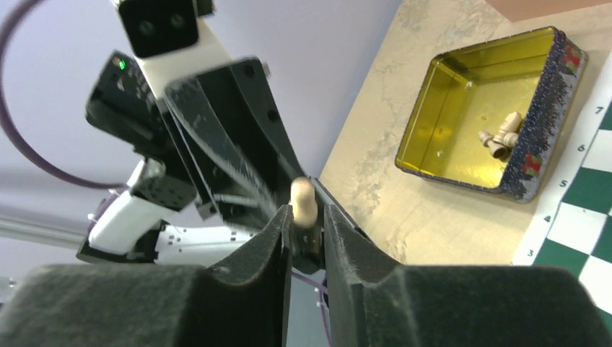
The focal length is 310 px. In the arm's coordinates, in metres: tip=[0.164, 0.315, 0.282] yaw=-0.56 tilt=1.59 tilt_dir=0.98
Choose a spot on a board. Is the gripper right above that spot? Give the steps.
Board: pixel (566, 241)
Spot straight below the gripper: (600, 303)
Gap right in the image ≈ 0.003 m
Gap up in the image ≈ 0.054 m
Image right, in the arm's axes = (cos(yaw), sin(yaw)) = (cos(-0.56), sin(-0.56)) = (0.847, -0.531)
Image up, in the arm's axes = (-sin(yaw), cos(yaw)) = (0.531, 0.847)
Move = gap right × image right + gap up × image up = 0.003 × (0.847, -0.531) + 0.054 × (0.531, 0.847) = (0.031, 0.044) m
Goal = tip + move = (0.164, 0.315) + (0.031, 0.044) = (0.195, 0.359) m
Distance to move = √(0.031² + 0.044²) = 0.054 m
Lined up (within 0.02 m)? 0.054 ≥ 0.02, so no
